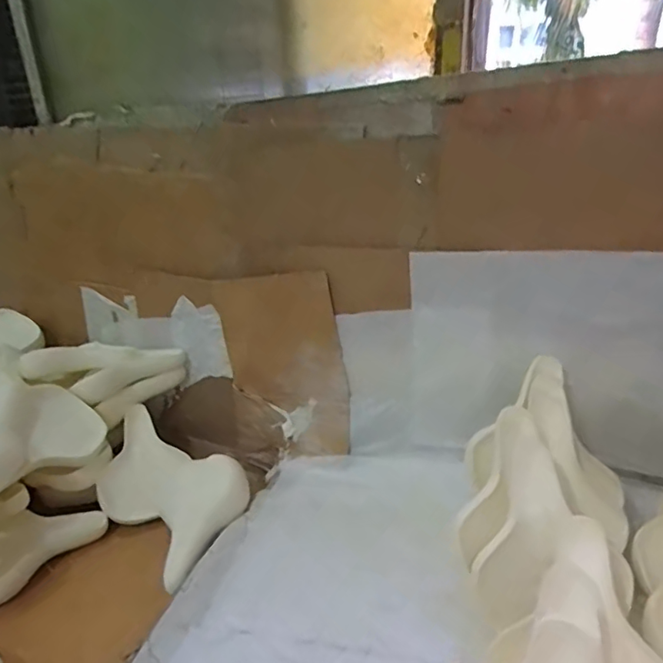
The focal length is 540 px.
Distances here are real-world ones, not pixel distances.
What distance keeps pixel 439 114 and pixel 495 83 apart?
96mm

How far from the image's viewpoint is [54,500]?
42.92 inches

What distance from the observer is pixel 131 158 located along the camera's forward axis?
1290 mm

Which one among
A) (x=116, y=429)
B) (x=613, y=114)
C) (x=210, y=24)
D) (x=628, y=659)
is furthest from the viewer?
(x=116, y=429)

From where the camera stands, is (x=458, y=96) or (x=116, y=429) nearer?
(x=458, y=96)

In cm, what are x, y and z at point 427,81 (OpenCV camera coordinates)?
(15.8, -41.1, 88.4)

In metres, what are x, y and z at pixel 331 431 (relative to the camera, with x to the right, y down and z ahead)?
(0.001, 0.207, 1.104)

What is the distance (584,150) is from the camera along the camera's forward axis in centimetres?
81.4

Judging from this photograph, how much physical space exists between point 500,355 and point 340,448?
0.373m

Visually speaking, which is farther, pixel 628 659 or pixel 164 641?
pixel 164 641

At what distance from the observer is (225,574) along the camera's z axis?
0.899 metres

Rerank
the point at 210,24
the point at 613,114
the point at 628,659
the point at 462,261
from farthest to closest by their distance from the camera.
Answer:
the point at 210,24 → the point at 462,261 → the point at 613,114 → the point at 628,659

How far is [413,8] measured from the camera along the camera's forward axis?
0.931 m

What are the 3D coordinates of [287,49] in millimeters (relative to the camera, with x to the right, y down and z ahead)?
(-86, -550, 1046)

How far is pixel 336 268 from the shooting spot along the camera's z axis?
3.297 feet

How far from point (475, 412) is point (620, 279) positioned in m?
0.338

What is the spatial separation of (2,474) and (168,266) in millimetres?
539

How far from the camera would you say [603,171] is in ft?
2.681

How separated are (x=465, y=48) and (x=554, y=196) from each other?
0.299 meters

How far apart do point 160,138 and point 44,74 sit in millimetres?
608

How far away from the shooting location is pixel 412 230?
0.931 meters

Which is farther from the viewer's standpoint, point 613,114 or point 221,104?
point 221,104

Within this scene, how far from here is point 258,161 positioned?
1.058 metres
